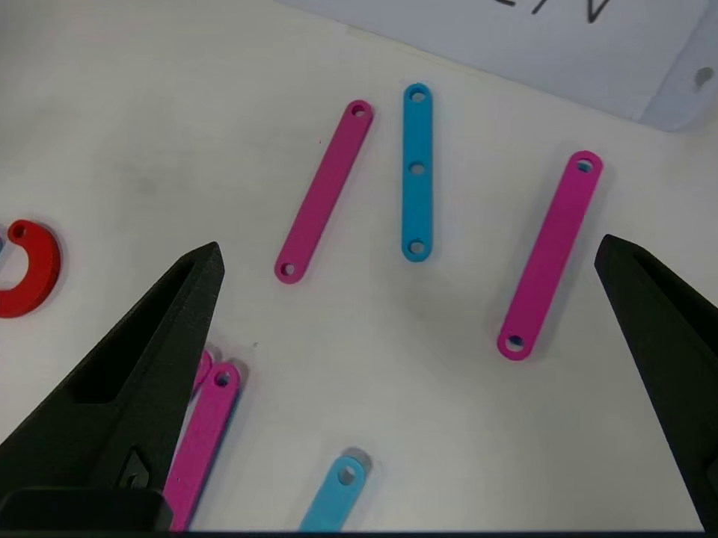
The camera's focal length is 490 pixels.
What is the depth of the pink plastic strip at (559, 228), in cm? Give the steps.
True size ≈ 13.0 cm
Endpoints: (509, 358), (590, 152)
Apparent size = √((590 - 509)² + (358 - 152)²) = 221 px
Distance = focal length · true size / apparent size = 490 · 13.0 / 221 = 28.8 cm
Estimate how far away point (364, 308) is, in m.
0.295
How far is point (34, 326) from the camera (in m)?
0.321
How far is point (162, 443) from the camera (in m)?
0.092
